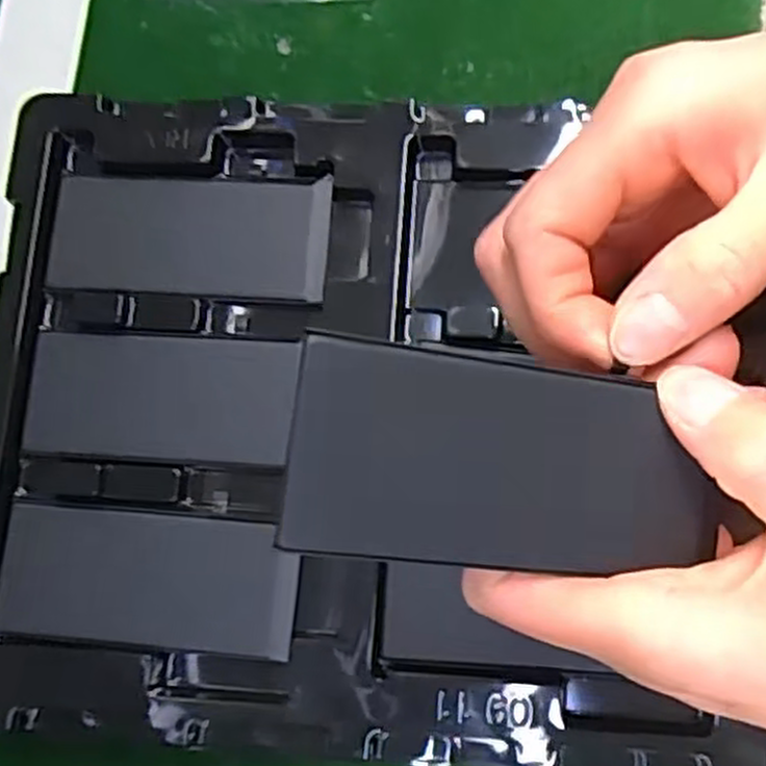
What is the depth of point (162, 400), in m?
0.279
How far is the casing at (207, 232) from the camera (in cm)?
29.2
